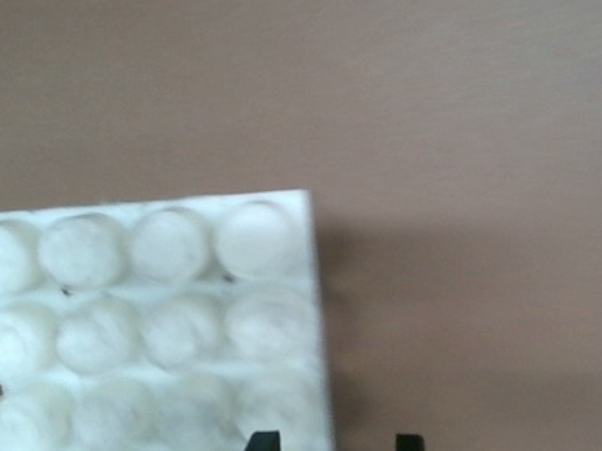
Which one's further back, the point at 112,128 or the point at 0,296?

The point at 112,128

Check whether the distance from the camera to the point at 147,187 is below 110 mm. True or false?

False

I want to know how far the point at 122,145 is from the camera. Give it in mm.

Roughly 239 mm

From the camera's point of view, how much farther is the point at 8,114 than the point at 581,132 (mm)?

Roughly 34 mm

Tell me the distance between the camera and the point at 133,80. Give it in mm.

Roughly 235 mm

